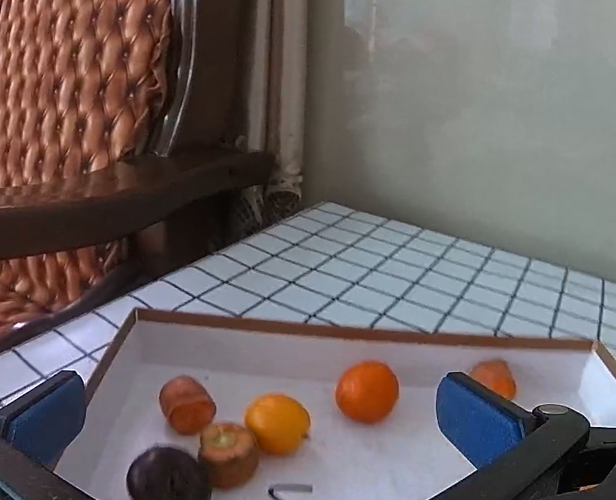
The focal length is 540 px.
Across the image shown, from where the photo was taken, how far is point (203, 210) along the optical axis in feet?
2.13

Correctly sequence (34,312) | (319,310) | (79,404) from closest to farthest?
(79,404) → (319,310) → (34,312)

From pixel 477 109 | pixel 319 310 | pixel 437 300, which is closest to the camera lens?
pixel 319 310

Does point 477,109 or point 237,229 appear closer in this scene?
point 477,109

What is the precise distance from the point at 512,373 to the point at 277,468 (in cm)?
17.9

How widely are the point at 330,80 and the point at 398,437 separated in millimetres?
535

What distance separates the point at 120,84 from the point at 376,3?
1.148ft

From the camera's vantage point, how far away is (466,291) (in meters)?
0.51

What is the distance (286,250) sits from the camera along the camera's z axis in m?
0.57

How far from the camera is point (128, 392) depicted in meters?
0.31

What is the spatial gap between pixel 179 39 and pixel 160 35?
0.03 meters

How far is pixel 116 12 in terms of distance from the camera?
0.63 metres

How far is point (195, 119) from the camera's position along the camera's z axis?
635 mm

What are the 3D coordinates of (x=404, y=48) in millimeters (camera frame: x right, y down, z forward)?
(128, -258, 650)

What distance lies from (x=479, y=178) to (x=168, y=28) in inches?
16.91

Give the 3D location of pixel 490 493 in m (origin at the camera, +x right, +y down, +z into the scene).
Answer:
(0.027, 0.035, 0.069)

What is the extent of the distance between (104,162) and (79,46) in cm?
19.5

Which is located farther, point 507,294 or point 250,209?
point 250,209

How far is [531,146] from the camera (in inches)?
23.71

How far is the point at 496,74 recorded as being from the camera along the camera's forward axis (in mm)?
600

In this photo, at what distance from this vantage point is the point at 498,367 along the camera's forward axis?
13.48 inches

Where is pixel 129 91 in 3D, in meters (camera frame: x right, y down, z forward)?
(-0.221, -0.199, 0.620)
